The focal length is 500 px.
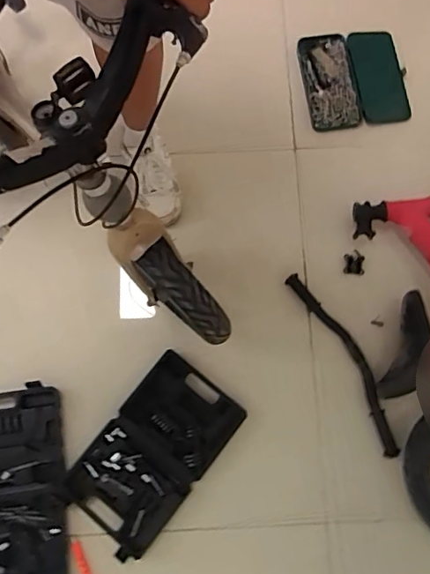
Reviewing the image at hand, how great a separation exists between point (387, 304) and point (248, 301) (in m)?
0.301

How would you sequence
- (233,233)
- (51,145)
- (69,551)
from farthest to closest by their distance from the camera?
(233,233), (69,551), (51,145)

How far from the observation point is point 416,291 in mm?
1030

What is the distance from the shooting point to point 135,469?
102.9cm

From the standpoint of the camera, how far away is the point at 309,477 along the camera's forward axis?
41.13 inches

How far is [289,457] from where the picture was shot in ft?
3.480

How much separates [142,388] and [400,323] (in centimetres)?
55.7

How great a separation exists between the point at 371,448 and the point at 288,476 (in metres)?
0.177

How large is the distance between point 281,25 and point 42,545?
1.252 metres

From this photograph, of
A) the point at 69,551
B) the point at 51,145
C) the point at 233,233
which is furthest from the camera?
the point at 233,233

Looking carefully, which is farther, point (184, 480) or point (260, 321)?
point (260, 321)

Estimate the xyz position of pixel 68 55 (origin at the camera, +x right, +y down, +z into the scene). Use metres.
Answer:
(-0.365, -0.577, 1.223)

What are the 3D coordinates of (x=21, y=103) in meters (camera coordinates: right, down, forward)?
(-0.326, -0.311, 0.838)

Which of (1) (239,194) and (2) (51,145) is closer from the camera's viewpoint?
(2) (51,145)

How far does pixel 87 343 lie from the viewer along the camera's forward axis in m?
1.063

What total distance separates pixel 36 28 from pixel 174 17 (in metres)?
0.862

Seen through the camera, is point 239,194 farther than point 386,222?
Yes

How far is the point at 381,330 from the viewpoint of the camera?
106.8cm

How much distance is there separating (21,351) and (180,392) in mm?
333

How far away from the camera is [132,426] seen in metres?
1.031

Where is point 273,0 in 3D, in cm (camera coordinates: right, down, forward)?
(15.0, -73.3, 122.6)

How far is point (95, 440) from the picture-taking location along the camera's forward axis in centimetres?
103.8

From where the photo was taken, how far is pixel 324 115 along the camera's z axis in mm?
1148
